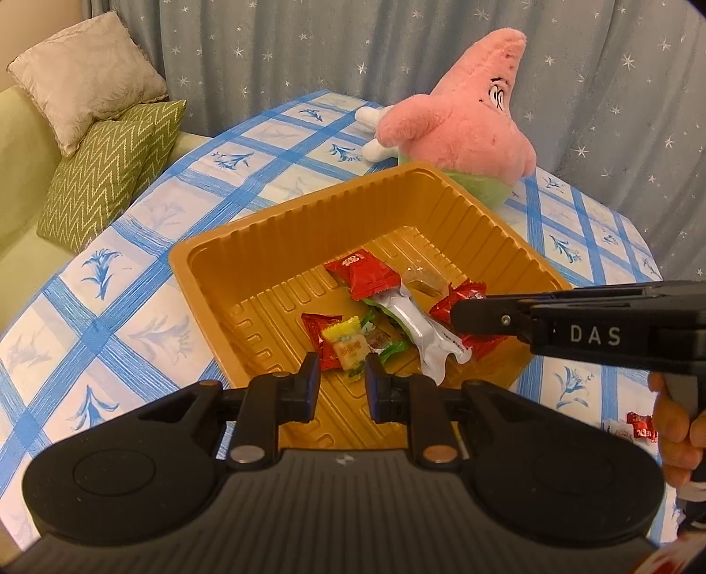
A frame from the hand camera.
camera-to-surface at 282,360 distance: 244 millimetres
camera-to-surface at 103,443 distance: 52 millimetres
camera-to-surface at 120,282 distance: 263 millimetres
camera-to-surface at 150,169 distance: 726 millimetres
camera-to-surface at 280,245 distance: 269 millimetres
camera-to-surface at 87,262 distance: 266 millimetres
